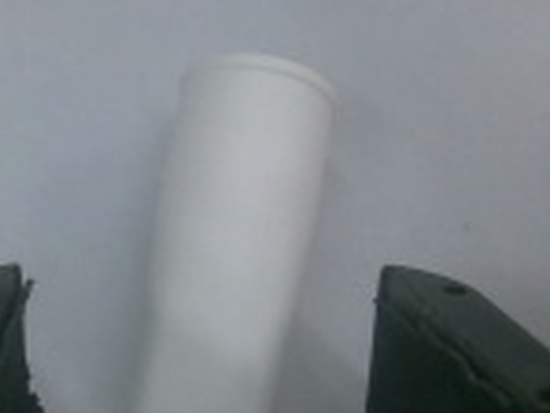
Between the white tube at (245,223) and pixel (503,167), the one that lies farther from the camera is pixel (503,167).
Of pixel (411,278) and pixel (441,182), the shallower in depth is pixel (411,278).
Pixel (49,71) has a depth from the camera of 5.6 inches.
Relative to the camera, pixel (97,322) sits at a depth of 5.0 inches.
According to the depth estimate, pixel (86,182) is 5.3 inches from the camera.
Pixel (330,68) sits 5.8 inches from the camera.
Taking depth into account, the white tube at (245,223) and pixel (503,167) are 2.1 inches apart.
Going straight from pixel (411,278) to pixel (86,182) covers 2.5 inches.
